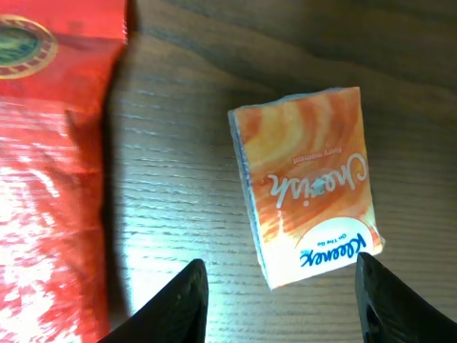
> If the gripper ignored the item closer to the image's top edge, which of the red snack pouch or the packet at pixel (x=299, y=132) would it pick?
the packet
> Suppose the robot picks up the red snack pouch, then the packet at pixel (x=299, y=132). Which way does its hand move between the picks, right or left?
right
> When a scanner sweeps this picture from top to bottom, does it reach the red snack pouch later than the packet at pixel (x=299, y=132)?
no
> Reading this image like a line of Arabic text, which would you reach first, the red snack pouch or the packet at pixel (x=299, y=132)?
the packet
